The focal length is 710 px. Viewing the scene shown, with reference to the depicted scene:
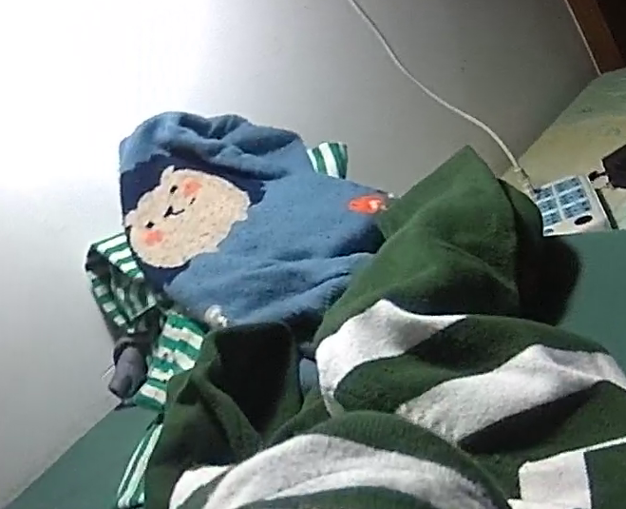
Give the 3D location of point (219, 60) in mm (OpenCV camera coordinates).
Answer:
(-104, -233, 822)

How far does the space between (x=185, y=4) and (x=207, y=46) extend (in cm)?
5.8

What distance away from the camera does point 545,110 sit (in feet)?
4.04

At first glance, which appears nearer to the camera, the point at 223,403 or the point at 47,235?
the point at 223,403

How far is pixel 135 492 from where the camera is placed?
1.630 feet

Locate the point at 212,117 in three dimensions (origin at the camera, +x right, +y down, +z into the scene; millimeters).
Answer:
(-105, -150, 756)

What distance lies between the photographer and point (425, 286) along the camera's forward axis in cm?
36.8

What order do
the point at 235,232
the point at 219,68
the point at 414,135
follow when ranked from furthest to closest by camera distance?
1. the point at 414,135
2. the point at 219,68
3. the point at 235,232

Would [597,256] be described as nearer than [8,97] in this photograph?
Yes

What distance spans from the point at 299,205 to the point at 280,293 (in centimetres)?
13.0

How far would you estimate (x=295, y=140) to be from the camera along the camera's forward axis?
781mm

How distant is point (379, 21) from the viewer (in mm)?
995

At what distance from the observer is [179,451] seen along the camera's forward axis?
16.94 inches

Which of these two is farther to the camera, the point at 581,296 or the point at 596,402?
the point at 581,296

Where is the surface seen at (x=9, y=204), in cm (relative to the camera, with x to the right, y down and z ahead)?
(-29.3, -5.7, 65.3)

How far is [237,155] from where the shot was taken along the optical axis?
2.293 feet

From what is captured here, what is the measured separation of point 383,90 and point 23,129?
50.7 cm

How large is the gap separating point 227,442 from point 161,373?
0.612ft

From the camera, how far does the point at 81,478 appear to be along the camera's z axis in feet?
1.89

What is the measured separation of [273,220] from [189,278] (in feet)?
0.31

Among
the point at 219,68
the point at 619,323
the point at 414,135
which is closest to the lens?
the point at 619,323

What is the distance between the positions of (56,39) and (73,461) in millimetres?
439

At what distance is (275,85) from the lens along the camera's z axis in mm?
867
